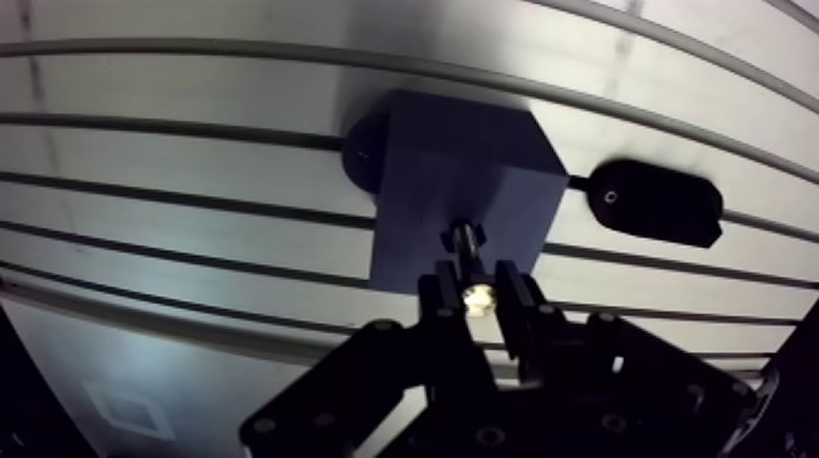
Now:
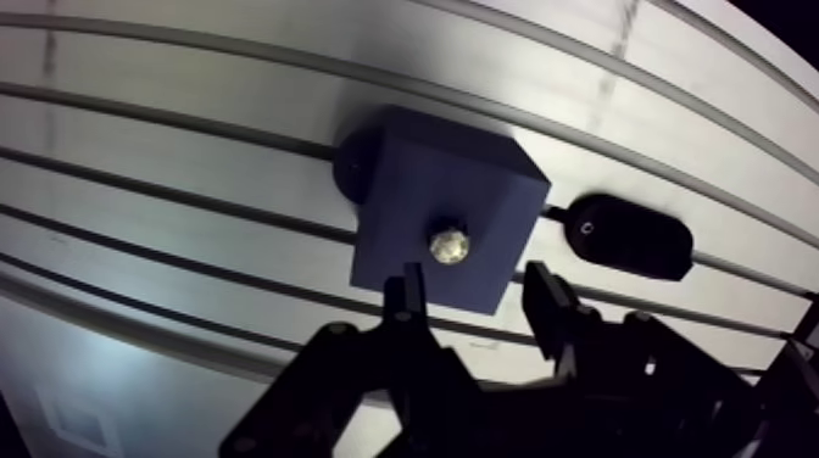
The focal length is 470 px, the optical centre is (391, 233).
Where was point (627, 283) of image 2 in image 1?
[654, 248]
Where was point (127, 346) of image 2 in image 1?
[163, 342]
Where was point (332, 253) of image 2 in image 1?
[350, 239]
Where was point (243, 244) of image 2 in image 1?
[261, 238]
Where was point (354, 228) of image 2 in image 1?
[371, 214]
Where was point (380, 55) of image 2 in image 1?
[375, 38]
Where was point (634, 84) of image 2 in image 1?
[652, 42]
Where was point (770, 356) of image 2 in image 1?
[806, 306]
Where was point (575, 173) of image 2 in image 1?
[595, 140]
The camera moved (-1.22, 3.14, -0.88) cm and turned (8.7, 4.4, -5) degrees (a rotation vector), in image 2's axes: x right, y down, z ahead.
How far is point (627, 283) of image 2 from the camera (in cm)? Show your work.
In image 1: (654, 248)
Lens distortion: too large to triangulate
Depth: about 30.5 cm
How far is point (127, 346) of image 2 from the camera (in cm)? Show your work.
In image 1: (163, 342)
Lens distortion: too large to triangulate
Depth: about 32.1 cm
